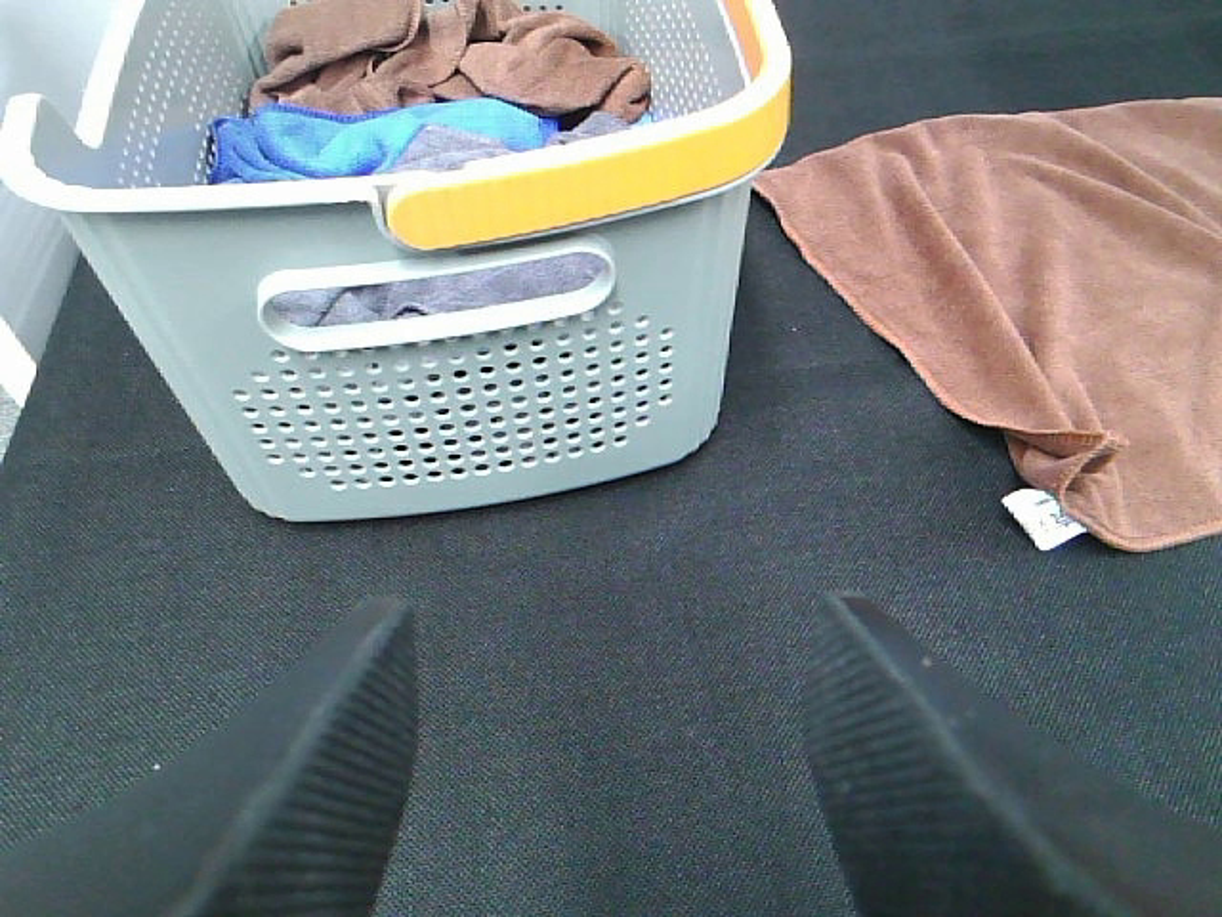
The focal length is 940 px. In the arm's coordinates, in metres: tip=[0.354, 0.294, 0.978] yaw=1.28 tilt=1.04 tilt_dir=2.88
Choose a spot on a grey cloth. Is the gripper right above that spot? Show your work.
Grey cloth: at (468, 144)
Going straight down, the gripper lands: below the picture
Error right in the picture ≈ -0.073 m
Error up in the picture ≈ 0.351 m
Picture right, in the arm's axes = (cos(yaw), sin(yaw)) = (cos(1.28), sin(1.28)) = (0.287, 0.958)
Picture up, in the arm's axes = (-sin(yaw), cos(yaw)) = (-0.958, 0.287)
Move = error right * picture right + error up * picture up = -0.073 * (0.287, 0.958) + 0.351 * (-0.958, 0.287) = (-0.357, 0.031) m
Goal = tip + move = (0.354, 0.294) + (-0.357, 0.031) = (-0.003, 0.325) m
Distance to move = sqrt((-0.357)^2 + 0.031^2) = 0.358 m
Lined up (within 0.02 m)? 0.358 >= 0.02, so no
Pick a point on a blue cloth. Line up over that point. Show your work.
Blue cloth: at (354, 140)
Going straight down, the gripper lands: below the picture
Error right in the picture ≈ -0.128 m
Error up in the picture ≈ 0.347 m
Picture right, in the arm's axes = (cos(yaw), sin(yaw)) = (cos(1.28), sin(1.28)) = (0.287, 0.958)
Picture up, in the arm's axes = (-sin(yaw), cos(yaw)) = (-0.958, 0.287)
Move = error right * picture right + error up * picture up = -0.128 * (0.287, 0.958) + 0.347 * (-0.958, 0.287) = (-0.369, -0.023) m
Goal = tip + move = (0.354, 0.294) + (-0.369, -0.023) = (-0.015, 0.271) m
Distance to move = sqrt((-0.369)^2 + (-0.023)^2) = 0.370 m
Lined up to begin with (within 0.02 m)? 0.370 >= 0.02, so no
